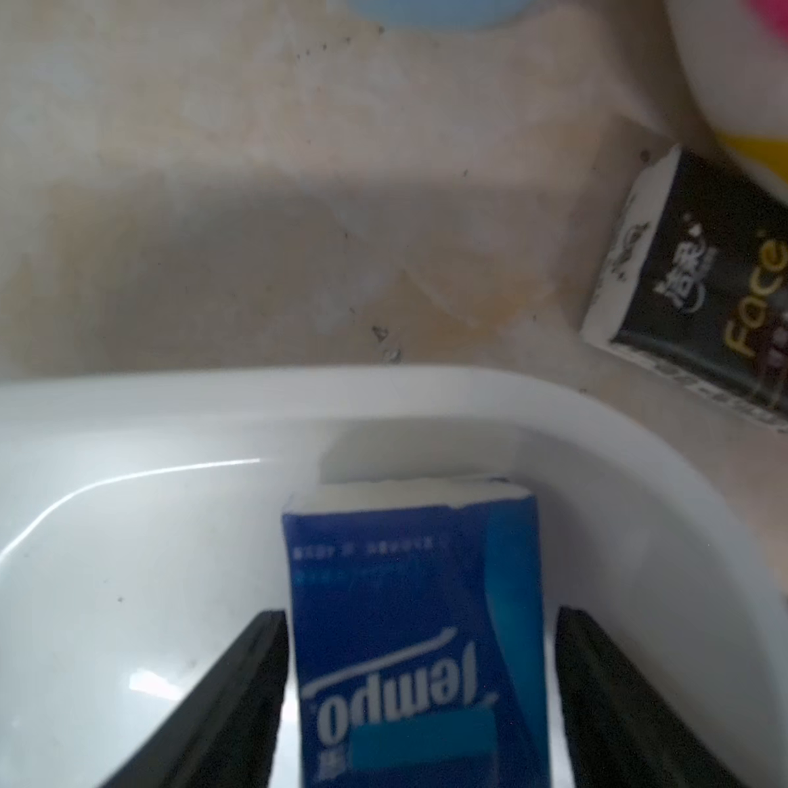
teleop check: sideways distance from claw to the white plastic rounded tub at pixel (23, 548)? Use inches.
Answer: left: 3.6 in
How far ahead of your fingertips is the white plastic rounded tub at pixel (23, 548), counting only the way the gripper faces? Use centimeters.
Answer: 1.4 cm
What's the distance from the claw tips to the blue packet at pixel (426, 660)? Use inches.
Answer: 0.7 in
